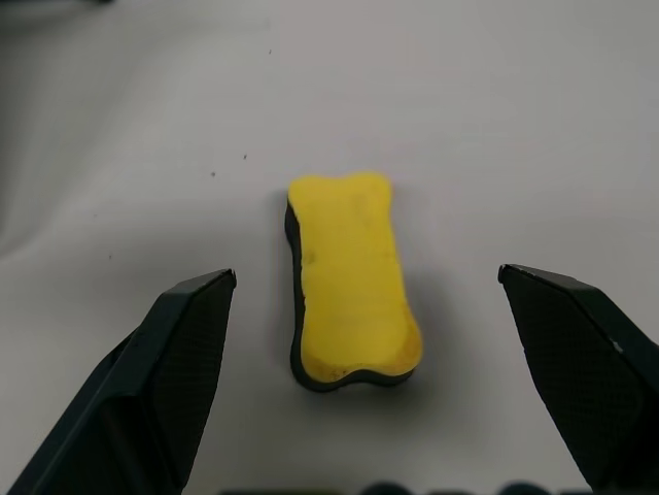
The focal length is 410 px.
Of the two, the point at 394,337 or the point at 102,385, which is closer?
the point at 102,385

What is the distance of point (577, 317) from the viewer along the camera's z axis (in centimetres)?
7.2

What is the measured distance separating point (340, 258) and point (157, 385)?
0.068 m

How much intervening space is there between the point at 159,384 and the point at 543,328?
75 mm

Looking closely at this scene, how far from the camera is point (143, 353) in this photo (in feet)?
0.207

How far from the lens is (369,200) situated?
13.0 cm

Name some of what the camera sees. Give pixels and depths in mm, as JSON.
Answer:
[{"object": "eraser", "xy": [350, 279], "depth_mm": 116}]

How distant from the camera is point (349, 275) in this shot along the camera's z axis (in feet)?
0.382

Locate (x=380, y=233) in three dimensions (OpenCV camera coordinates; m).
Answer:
(0.017, -0.004, 0.124)

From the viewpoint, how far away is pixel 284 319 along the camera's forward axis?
0.421ft

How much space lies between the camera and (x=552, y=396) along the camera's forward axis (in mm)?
82

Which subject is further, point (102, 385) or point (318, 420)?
point (318, 420)

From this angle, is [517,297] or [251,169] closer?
[517,297]

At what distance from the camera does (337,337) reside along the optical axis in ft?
0.350

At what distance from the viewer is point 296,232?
13.0 centimetres

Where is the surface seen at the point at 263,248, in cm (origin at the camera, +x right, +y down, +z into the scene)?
(-2.1, 0.0, 14.2)

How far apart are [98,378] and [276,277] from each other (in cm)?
7.8

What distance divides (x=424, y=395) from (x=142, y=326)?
0.254ft
